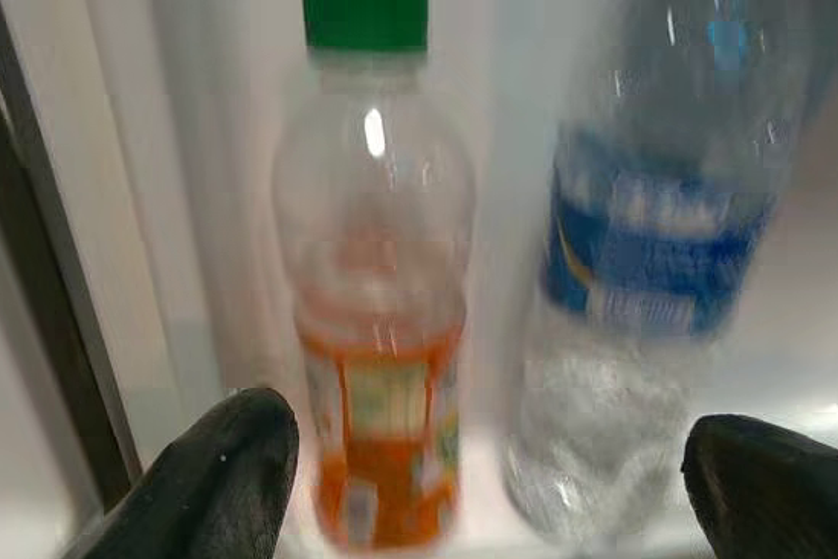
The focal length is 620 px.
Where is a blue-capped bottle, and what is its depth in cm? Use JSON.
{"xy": [678, 135], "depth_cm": 16.0}
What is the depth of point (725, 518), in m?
0.089
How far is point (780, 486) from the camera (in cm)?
7.5
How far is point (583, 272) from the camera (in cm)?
18.3
